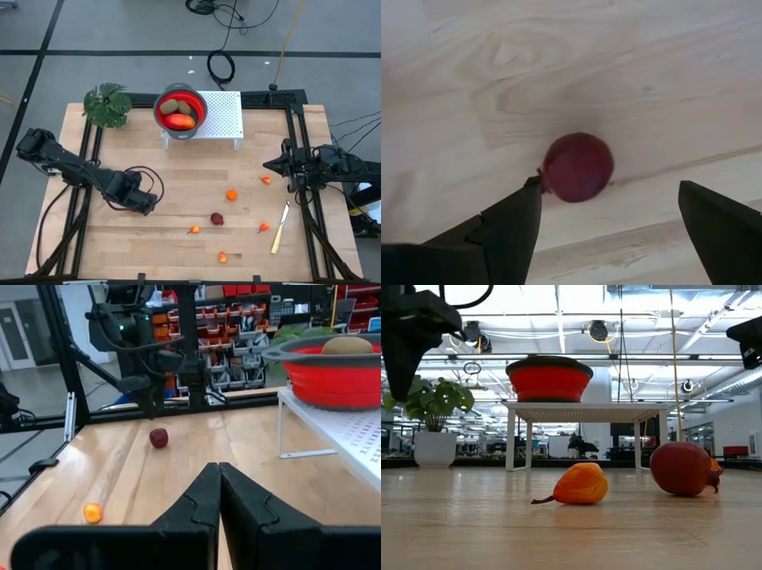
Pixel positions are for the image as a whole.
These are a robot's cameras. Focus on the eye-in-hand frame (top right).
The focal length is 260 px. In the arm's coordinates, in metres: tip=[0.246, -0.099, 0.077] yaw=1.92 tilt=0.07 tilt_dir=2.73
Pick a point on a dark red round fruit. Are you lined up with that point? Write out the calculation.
Dark red round fruit: at (576, 165)
Spot straight below the gripper: (597, 149)
Offset right in the image ≈ -0.013 m
Offset up in the image ≈ -0.007 m
Image right, in the arm's axes = (cos(yaw), sin(yaw)) = (cos(1.92), sin(1.92)) = (-0.342, 0.940)
Image up, in the arm's axes = (-sin(yaw), cos(yaw)) = (-0.940, -0.342)
Move = offset right × image right + offset up × image up = -0.013 × (-0.342, 0.940) + (-0.007) × (-0.940, -0.342) = (0.011, -0.010) m
Goal = tip + move = (0.246, -0.099) + (0.011, -0.010) = (0.257, -0.109) m
Distance to move = √(0.011² + (-0.010)²) = 0.015 m
Lined up (within 0.02 m)? 0.015 < 0.02, so yes
